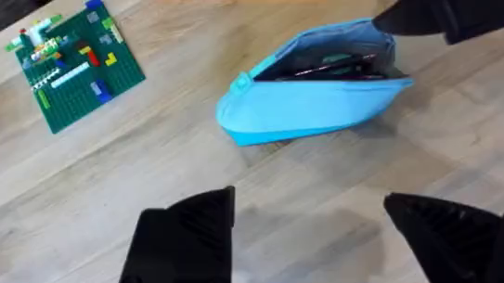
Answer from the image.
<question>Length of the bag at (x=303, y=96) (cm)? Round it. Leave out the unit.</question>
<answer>23</answer>
